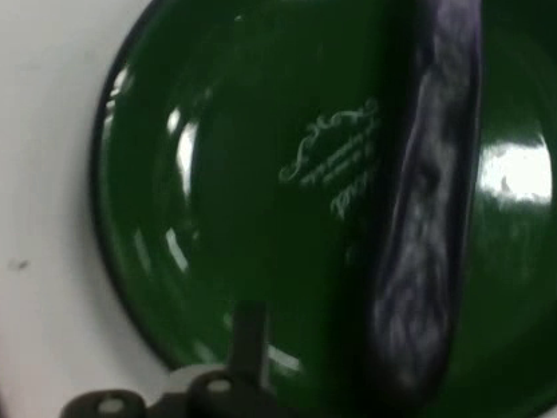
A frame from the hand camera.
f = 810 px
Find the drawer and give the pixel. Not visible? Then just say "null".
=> null
At which pixel can you see a green plate, and how far away, in centimetres? Not visible? Then just say "null".
=> 225,158, 35.0cm
